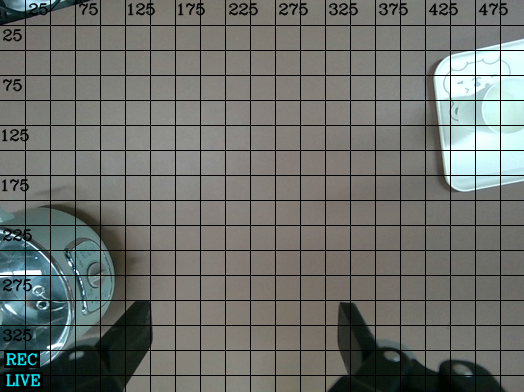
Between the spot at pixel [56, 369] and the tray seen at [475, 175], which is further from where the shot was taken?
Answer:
tray seen at [475, 175]
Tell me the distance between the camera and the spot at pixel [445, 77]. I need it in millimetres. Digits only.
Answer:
505
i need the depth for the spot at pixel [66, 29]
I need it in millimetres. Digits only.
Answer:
531
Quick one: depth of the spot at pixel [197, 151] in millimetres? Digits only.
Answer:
552
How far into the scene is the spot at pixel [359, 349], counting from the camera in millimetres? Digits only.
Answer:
114
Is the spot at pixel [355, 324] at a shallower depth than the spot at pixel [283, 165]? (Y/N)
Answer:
Y
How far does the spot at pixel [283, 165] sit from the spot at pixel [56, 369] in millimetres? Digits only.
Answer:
471
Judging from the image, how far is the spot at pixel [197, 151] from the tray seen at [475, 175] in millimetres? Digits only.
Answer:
471
